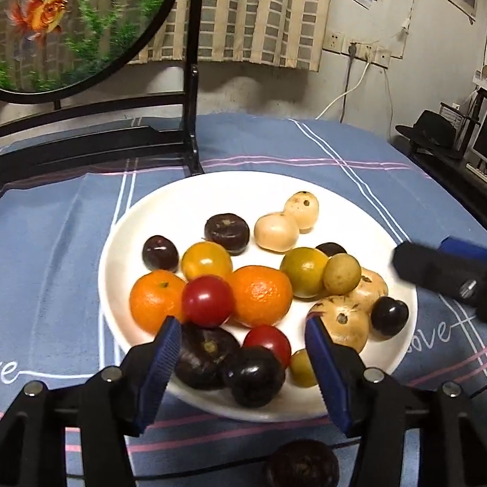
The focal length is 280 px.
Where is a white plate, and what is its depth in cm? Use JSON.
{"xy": [177, 210], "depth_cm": 26.3}
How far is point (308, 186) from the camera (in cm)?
29.8
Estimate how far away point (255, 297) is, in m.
0.170
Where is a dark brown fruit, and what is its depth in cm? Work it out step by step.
Location: (227, 230)
Opposite edges: (209, 218), (248, 243)
Span in the image = √((248 − 209)² + (243 − 218)²) = 46 px
True span ≈ 4.1 cm
Depth = focal length × true span / span in the image = 280 × 4.1 / 46 = 25.0 cm
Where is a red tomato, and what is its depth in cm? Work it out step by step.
Location: (207, 298)
Opposite edges: (181, 301), (233, 301)
Span in the image = 233 − 181 = 52 px
True span ≈ 3.0 cm
Depth = focal length × true span / span in the image = 280 × 3.0 / 52 = 16.2 cm
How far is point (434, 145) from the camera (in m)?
0.882
